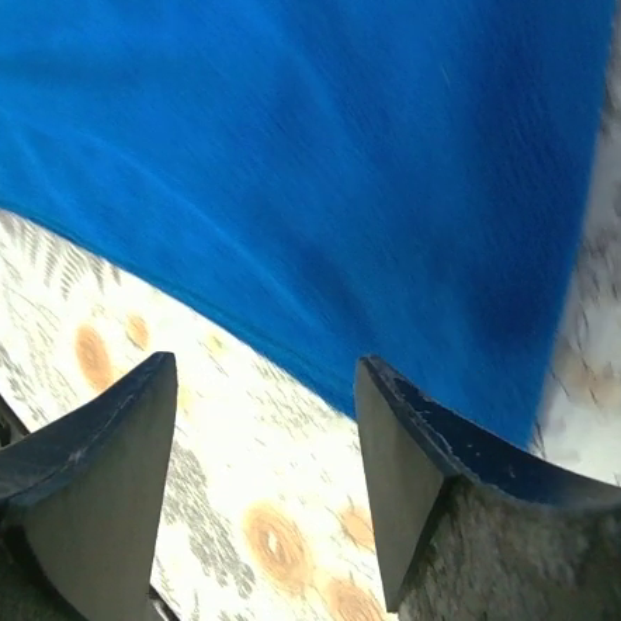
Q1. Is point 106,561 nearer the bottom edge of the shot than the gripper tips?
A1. Yes.

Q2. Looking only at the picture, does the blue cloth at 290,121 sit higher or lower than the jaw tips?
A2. In the picture, the blue cloth at 290,121 appears higher than the jaw tips.

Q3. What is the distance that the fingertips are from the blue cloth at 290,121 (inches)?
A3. 3.2 inches away.

